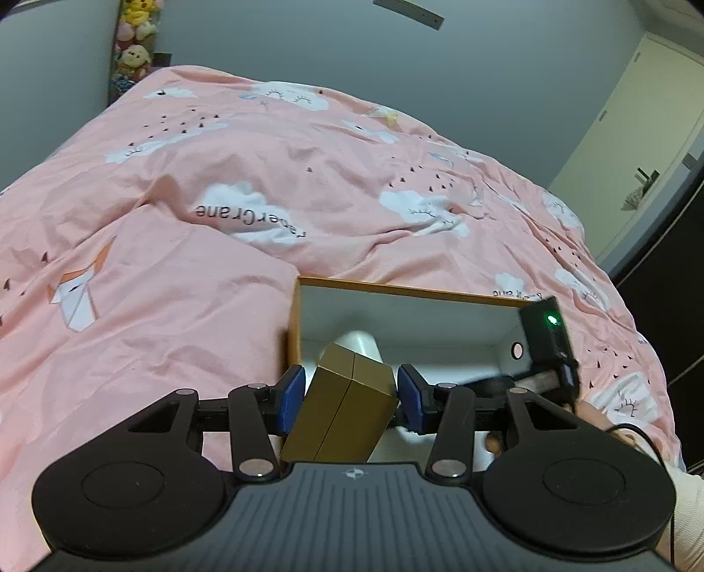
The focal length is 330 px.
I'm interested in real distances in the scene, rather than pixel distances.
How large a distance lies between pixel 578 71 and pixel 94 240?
277.9 centimetres

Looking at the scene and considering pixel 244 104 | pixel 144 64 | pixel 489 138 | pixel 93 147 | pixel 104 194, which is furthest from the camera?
pixel 489 138

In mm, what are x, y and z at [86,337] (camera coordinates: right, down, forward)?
(-251, 41, 230)

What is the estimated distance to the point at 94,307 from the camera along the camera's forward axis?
27.0 cm

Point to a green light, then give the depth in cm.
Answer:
[553, 320], 21.6 cm

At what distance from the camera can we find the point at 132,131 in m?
0.516

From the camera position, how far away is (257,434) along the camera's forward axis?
7.2 centimetres

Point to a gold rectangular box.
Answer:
[348,409]

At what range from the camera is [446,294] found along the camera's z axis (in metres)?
0.332

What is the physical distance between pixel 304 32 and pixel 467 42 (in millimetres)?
994

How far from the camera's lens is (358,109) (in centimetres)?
99.7

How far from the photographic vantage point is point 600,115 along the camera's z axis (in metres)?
1.773

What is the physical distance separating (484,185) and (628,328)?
2.101 feet

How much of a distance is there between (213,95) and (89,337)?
0.784m

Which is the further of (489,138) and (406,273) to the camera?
(489,138)

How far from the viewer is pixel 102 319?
0.244m

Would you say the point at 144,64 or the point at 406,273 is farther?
the point at 144,64

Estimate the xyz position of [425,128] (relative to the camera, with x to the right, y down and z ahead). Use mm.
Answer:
(262, -610, 1084)

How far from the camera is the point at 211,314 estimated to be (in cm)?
29.8

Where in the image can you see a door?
(638, 110)
